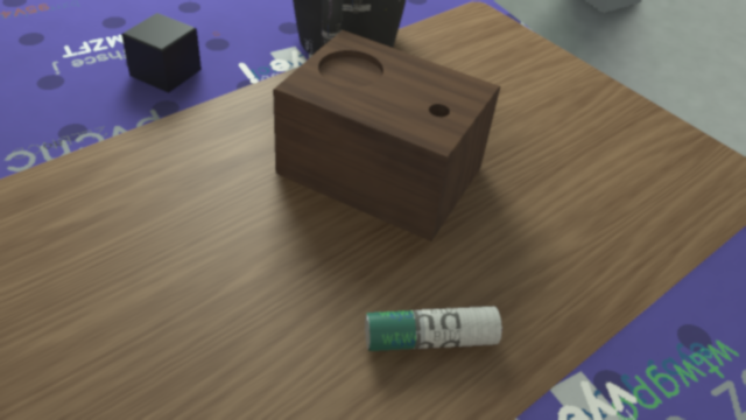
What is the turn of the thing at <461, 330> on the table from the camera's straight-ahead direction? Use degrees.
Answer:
79
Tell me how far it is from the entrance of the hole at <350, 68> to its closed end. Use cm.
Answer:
0.4
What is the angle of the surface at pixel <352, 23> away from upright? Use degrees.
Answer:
7
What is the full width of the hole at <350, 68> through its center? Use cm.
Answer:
2.9
